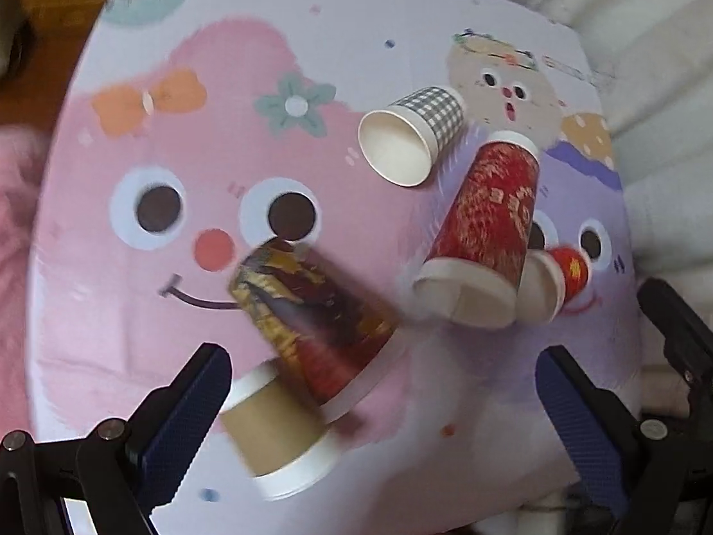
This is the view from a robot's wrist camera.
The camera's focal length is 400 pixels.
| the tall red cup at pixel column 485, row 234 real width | 7.5 cm. |
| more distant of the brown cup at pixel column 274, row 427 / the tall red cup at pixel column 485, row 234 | The tall red cup. |
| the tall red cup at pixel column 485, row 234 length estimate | 19.1 cm. |
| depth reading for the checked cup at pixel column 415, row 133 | 33.7 cm. |
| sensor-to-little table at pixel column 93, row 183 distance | 28.8 cm. |
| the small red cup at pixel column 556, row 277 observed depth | 34.2 cm. |
